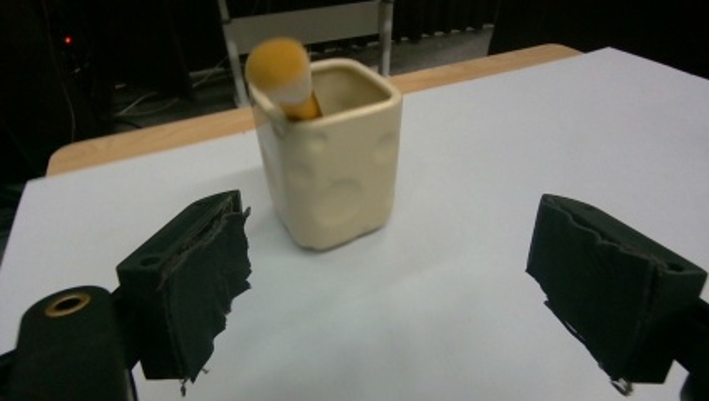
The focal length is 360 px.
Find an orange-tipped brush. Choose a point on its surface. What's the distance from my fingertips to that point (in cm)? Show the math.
Where the fingertips would meet: at (387, 221), depth ≈ 11.2 cm
Orange-tipped brush: at (283, 71), depth ≈ 15.5 cm
Ahead = object depth - fingertip depth = 15.5 - 11.2 = 4.3 cm
Right of the fingertips ≈ -4.1 cm
Down from the fingertips ≈ -6.2 cm
Total distance = sqrt(ahead^2 + right^2 + down^2) = sqrt(4.3^2 + (-4.1)^2 + (-6.2)^2) = 8.6 cm
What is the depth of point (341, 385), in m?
0.194
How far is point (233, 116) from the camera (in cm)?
45.5
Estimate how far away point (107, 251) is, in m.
0.264
